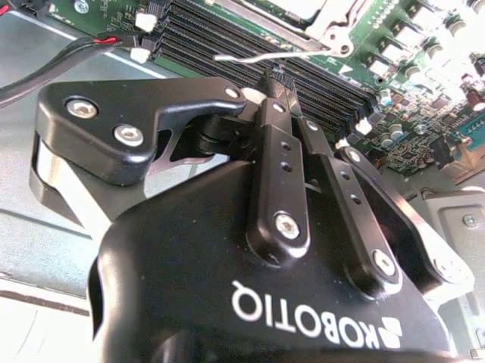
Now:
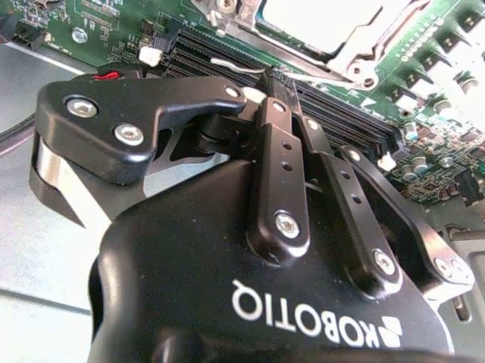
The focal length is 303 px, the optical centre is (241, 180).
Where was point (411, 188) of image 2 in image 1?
[390, 157]
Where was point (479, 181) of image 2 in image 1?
[451, 148]
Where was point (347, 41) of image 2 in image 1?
[322, 8]
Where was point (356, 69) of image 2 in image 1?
[332, 36]
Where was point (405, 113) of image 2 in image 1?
[380, 80]
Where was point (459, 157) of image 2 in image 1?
[432, 124]
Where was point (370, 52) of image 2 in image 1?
[344, 20]
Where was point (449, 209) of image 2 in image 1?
[426, 176]
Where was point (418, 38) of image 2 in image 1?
[387, 6]
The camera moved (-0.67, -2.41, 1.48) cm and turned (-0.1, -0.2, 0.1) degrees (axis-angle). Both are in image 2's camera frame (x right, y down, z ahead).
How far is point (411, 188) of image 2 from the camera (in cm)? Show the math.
In image 1: (390, 157)
Lens distortion: small
With the camera's turn undone = (390, 157) rotated by (0.1, 0.2, -0.1) degrees = (391, 156)
Disparity in y = 156 - 188 = -32 px
Pixels from centre = 156 - 180 = -24 px
Depth = (focal length × move down - pixels from centre × move ahead) / disparity = (303 × (-2.41) - (-24) × 1.48) / (-32) = (-730.23 - (-35.52)) / (-32) = -694.71 / (-32) = 21.7 cm
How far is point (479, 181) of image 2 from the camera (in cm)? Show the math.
In image 1: (451, 148)
Lens distortion: small
With the camera's turn undone = (451, 148) rotated by (0.1, 0.2, -0.1) degrees = (453, 147)
Disparity in y = 147 - 181 = -34 px
Pixels from centre = 147 - 180 = -33 px
Depth = (focal length × move down - pixels from centre × move ahead) / disparity = (303 × (-2.41) - (-33) × 1.48) / (-34) = (-730.23 - (-48.84)) / (-34) = -681.39 / (-34) = 20.0 cm
